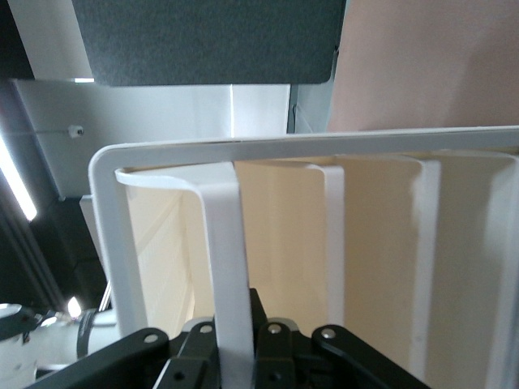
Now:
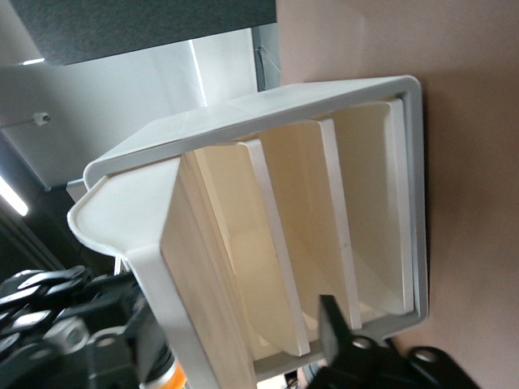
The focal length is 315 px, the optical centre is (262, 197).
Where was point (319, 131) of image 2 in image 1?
[415, 175]
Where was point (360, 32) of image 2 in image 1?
[459, 76]
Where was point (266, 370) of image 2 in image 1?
out of view
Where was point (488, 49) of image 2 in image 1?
out of view
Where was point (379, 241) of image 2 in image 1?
[455, 337]
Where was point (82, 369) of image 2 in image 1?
on the gripper
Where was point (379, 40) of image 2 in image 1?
[491, 83]
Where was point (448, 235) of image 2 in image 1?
out of view
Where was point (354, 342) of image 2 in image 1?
on the gripper
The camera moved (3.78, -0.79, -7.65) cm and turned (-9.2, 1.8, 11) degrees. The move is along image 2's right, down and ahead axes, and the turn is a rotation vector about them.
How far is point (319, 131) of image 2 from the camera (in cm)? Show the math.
In image 1: (415, 175)
Lens distortion: small
With the camera's turn undone = (415, 175) rotated by (9.2, -1.8, -11) degrees = (396, 95)
Parallax in x = 396 - 319 = 77 px
Pixels from centre = 396 - 262 = 134 px
Depth = (focal length * move right - pixels from centre * move ahead) / parallax = (315 * 3.78 - 134 * (-7.65)) / 77 = (1190.7 - (-1025.1)) / 77 = 2215.8 / 77 = 28.8 cm
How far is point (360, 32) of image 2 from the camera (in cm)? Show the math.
In image 1: (459, 76)
Lens distortion: small
With the camera's turn undone = (459, 76) rotated by (9.2, -1.8, -11) degrees = (429, -22)
Parallax in x = 429 - 360 = 69 px
Pixels from centre = 429 - 262 = 167 px
Depth = (focal length * move right - pixels from centre * move ahead) / parallax = (315 * 3.78 - 167 * (-7.65)) / 69 = (1190.7 - (-1277.55)) / 69 = 2468.25 / 69 = 35.8 cm
